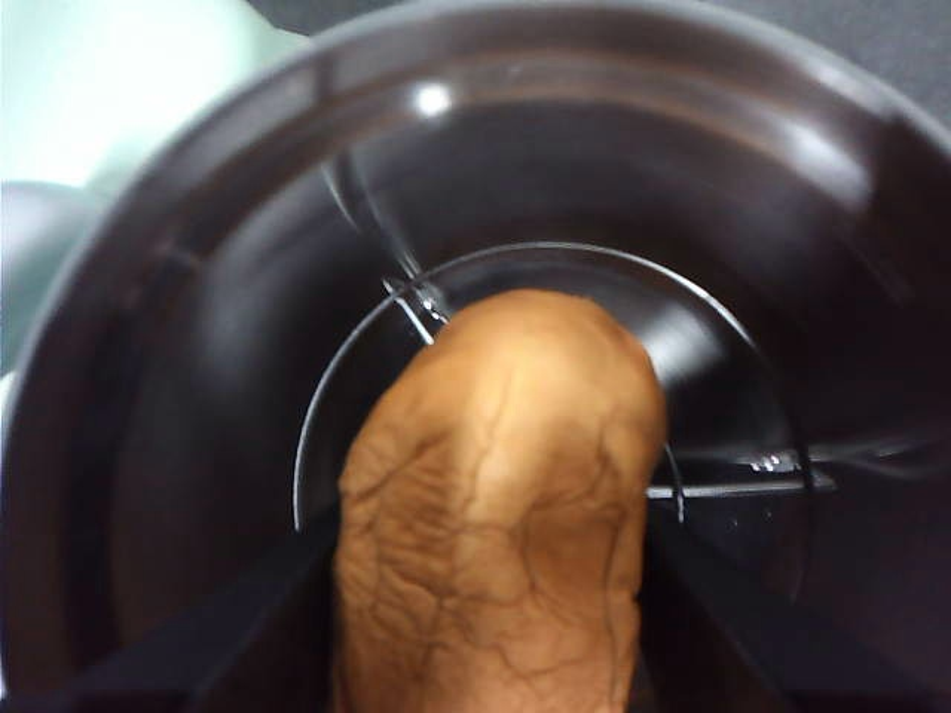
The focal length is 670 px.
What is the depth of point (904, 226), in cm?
12.2
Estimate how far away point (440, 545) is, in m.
0.09
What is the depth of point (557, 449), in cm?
9.1
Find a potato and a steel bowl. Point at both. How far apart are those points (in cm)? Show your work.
Potato: pixel (500, 505), depth ≈ 9.0 cm
Steel bowl: pixel (179, 373), depth ≈ 13.6 cm
Difference across the image ≈ 6.6 cm
Depth difference = 13.6 − 9.0 = 4.6 cm
Straight-line distance = √(difference across the image² + depth difference²) = √(6.6² + 4.6²) = 8.0 cm
